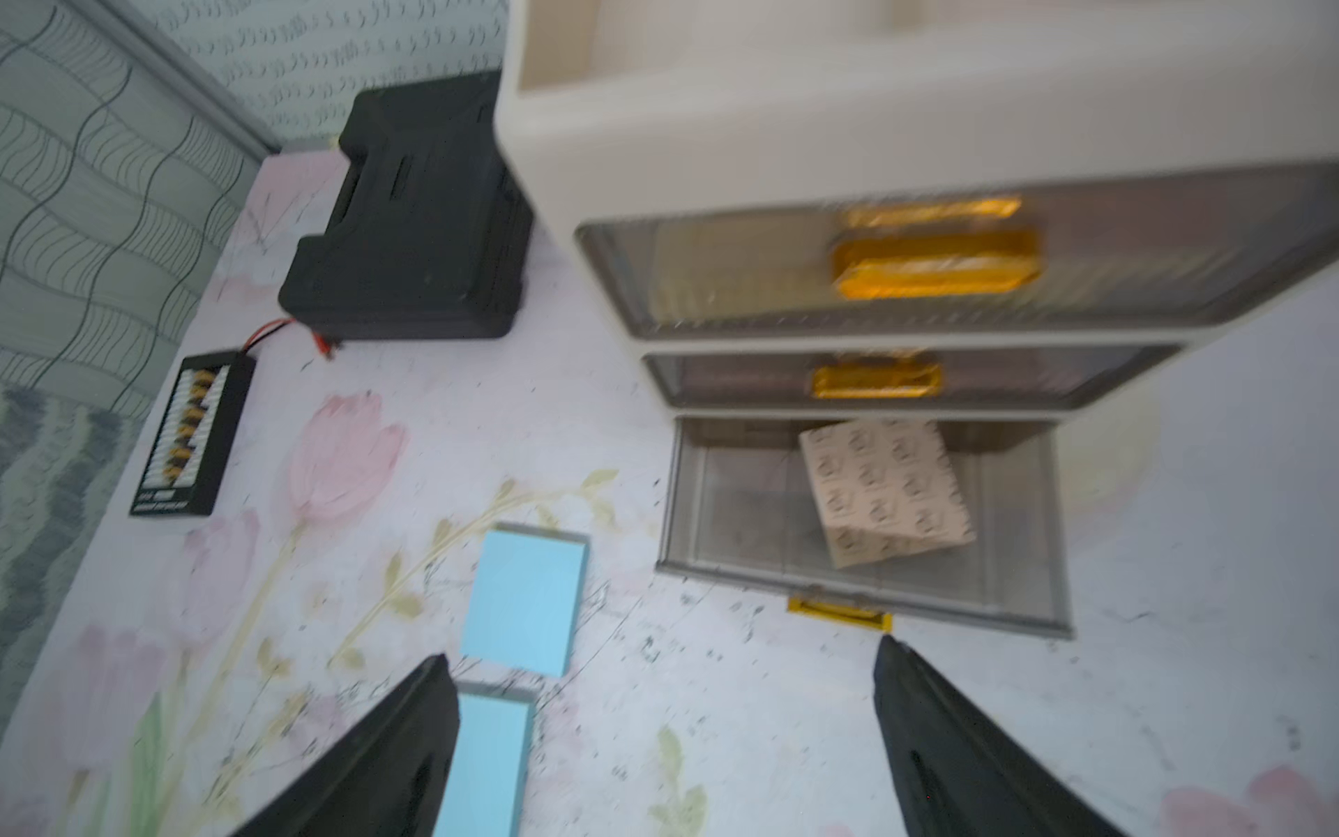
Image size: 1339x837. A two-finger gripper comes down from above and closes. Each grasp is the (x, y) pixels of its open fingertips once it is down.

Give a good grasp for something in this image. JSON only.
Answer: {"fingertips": [[503, 672], [546, 528]]}

